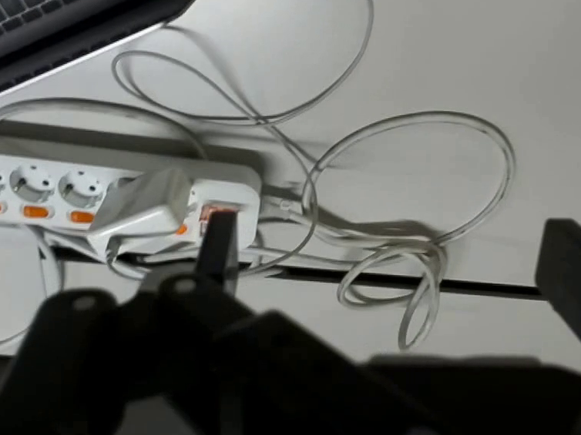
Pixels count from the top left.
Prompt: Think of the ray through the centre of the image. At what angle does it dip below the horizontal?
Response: about 54°

